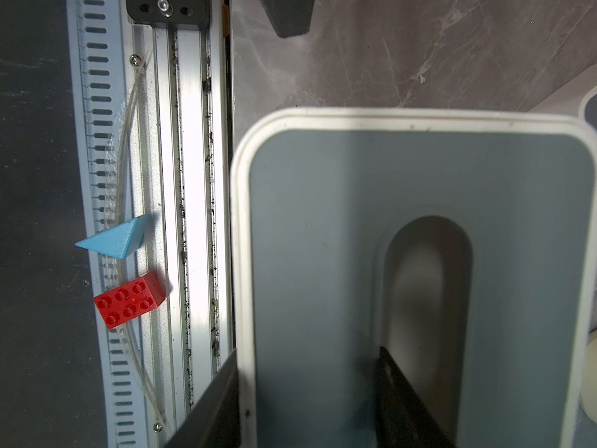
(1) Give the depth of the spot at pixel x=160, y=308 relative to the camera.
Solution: About 274 millimeters from the camera.
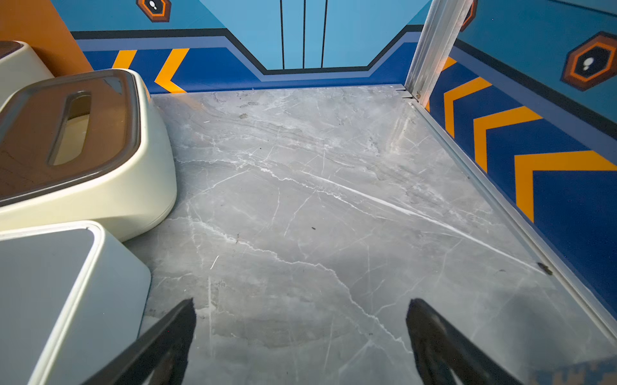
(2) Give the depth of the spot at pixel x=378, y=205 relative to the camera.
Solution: About 228 millimeters from the camera.
